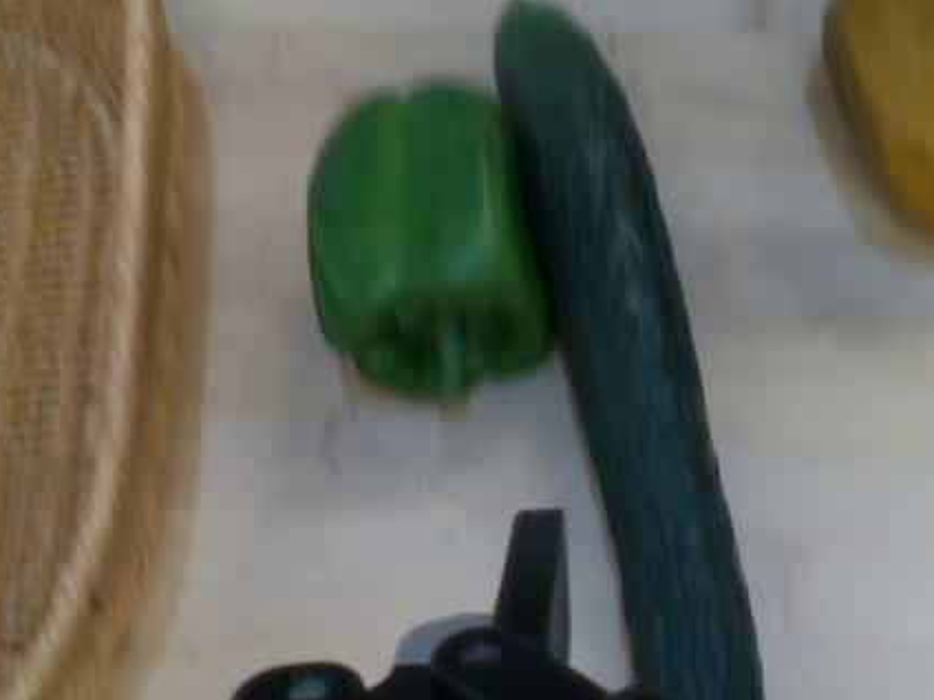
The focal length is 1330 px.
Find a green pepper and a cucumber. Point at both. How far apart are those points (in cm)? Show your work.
Green pepper: at (427, 288), depth: about 37.1 cm
Cucumber: at (586, 171), depth: about 39.5 cm
Difference in the image plane: about 5.6 cm
Depth difference = 39.5 - 37.1 = 2.4 cm
Straight-line distance = sqrt(difference in the image plane^2 + depth difference^2) = sqrt(5.6^2 + 2.4^2) = 6.1 cm
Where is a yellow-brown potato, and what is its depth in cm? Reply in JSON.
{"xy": [924, 49], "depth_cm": 37.3}
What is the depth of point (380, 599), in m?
0.41
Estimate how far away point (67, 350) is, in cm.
44.8
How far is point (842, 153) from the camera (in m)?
0.43
